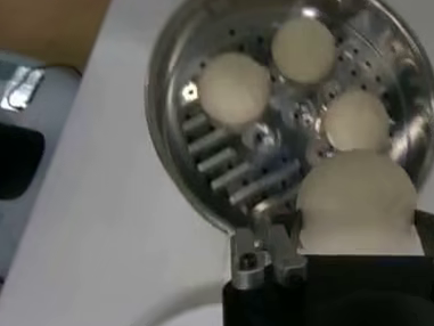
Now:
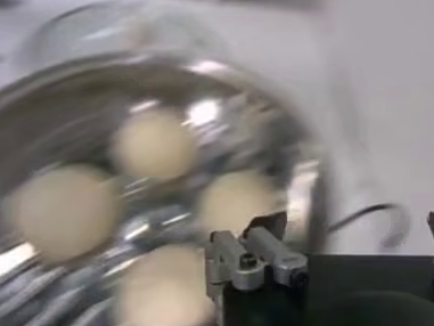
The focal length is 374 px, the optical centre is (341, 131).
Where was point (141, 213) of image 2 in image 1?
[279, 107]
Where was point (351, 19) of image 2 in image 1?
out of view
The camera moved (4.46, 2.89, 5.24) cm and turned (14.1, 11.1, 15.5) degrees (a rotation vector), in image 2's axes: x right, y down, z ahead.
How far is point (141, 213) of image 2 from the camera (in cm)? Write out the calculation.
In image 1: (279, 107)
Lens distortion: small
Corrected for the turn = (279, 107) rotated by (-14.1, -11.1, -15.5) degrees = (208, 230)
Parallax in x = 208 - 141 = 67 px
Pixels from centre = 208 - 341 = -133 px
Depth = (focal length * move right - pixels from centre * move ahead) / parallax = (374 * 4.46 - (-133) * 5.24) / 67 = (1668.04 - (-696.92)) / 67 = 2364.96 / 67 = 35.3 cm
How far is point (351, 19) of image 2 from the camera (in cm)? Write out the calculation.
In image 1: out of view, so can't triangulate
Depth by eye: about 72.5 cm
